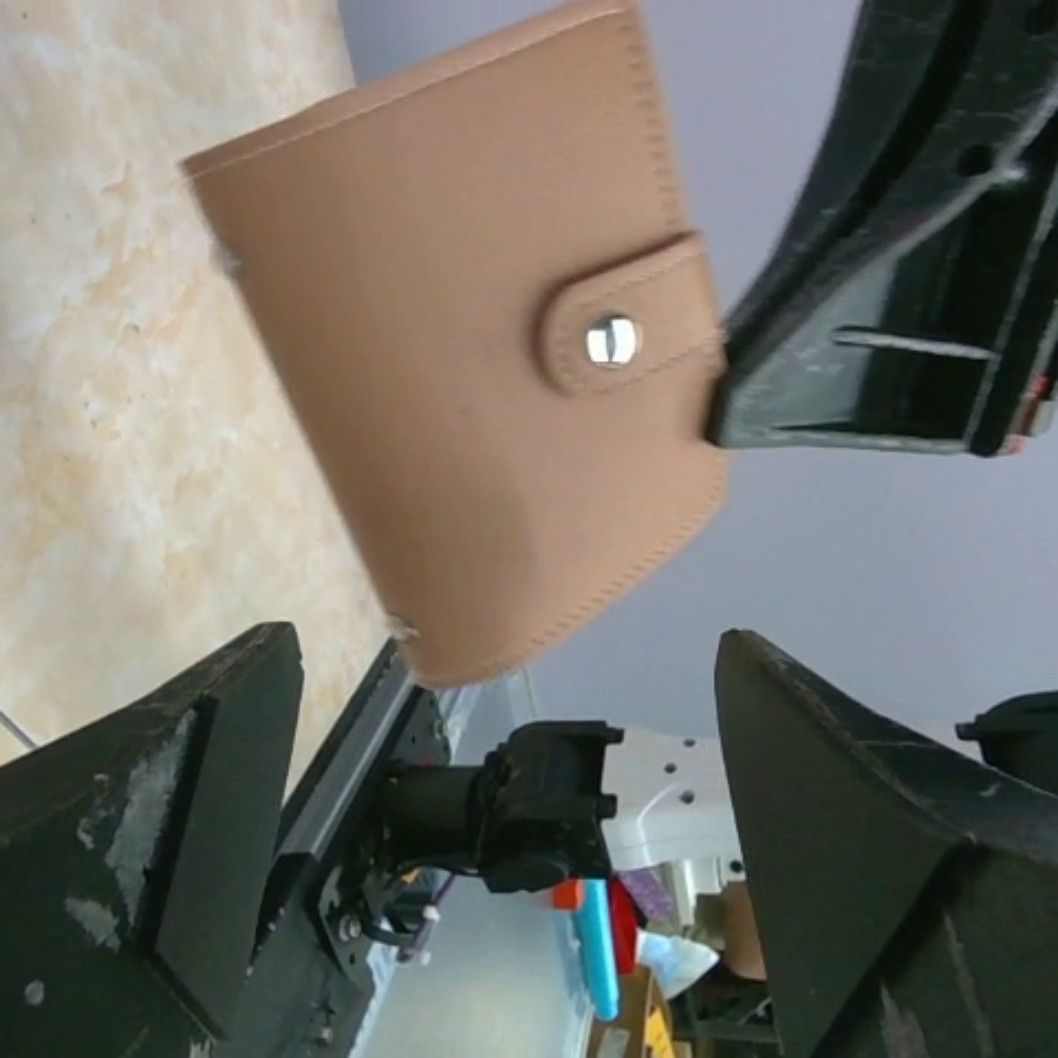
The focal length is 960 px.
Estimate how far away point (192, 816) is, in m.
0.099
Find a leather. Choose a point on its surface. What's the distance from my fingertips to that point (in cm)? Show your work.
Where the fingertips would meet: pixel (500, 653), depth: about 14.9 cm
Leather: pixel (448, 214), depth: about 15.1 cm
Forward = object depth - fingertip depth = 15.1 - 14.9 = 0.2 cm
Right of the fingertips: about -0.8 cm
Down from the fingertips: about -6.9 cm
Total distance = sqrt(forward^2 + right^2 + down^2) = sqrt(0.2^2 + (-0.8)^2 + (-6.9)^2) = 6.9 cm
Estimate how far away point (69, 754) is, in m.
0.091
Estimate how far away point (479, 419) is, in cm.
16.6
